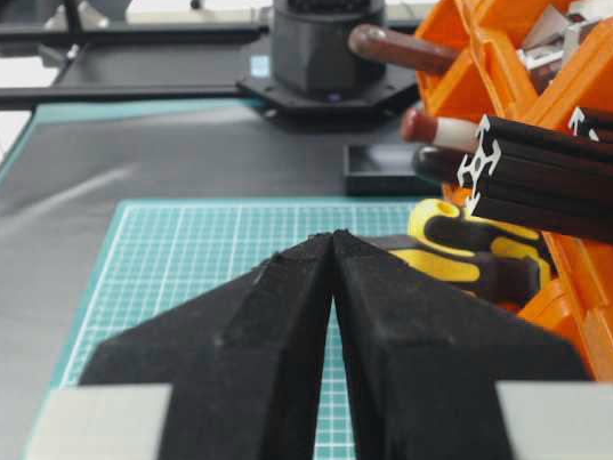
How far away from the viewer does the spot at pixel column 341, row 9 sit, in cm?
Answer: 69.8 centimetres
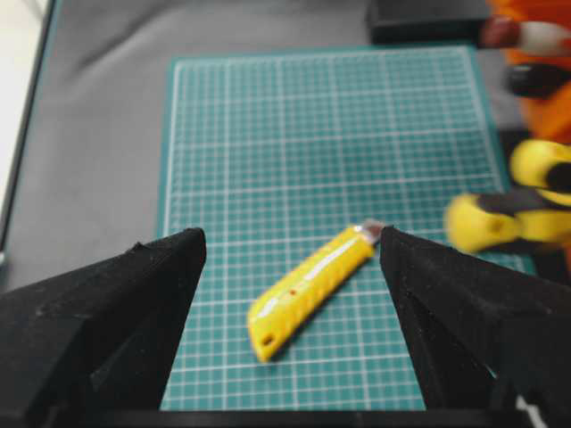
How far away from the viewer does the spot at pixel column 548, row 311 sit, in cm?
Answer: 9.2 centimetres
